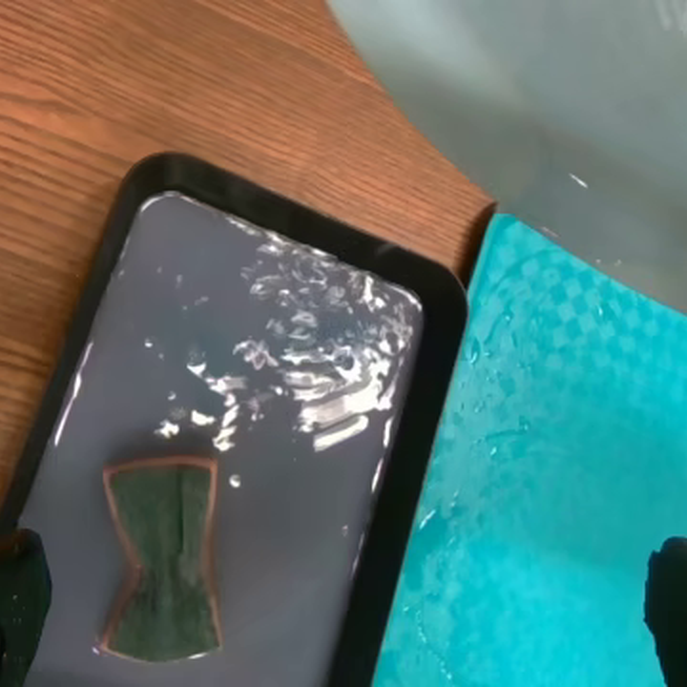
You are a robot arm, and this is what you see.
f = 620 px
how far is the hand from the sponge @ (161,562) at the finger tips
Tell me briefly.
approx 22 centimetres
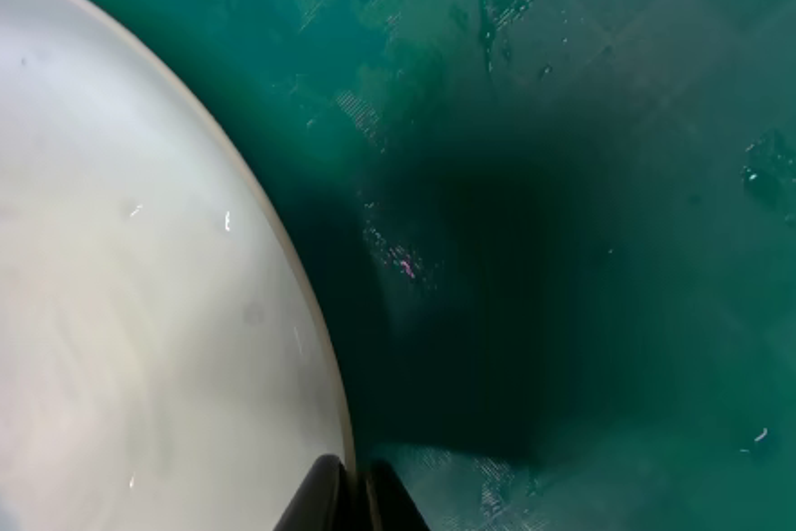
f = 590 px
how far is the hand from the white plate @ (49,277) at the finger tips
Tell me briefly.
approx 7 centimetres
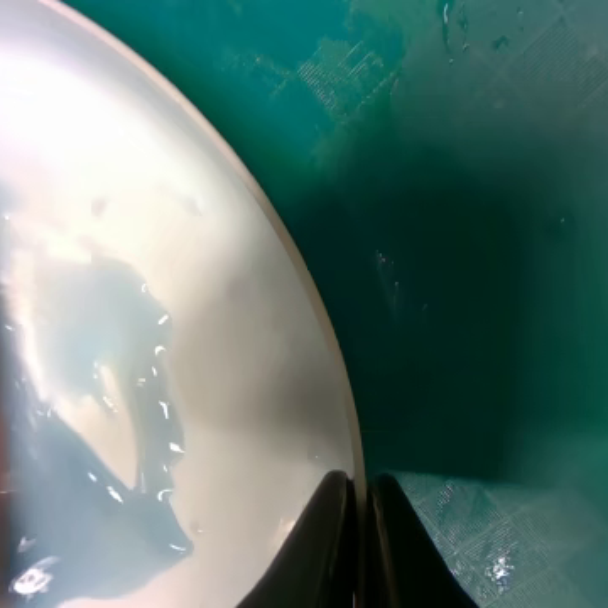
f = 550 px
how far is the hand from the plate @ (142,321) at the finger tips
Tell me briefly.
approx 6 centimetres
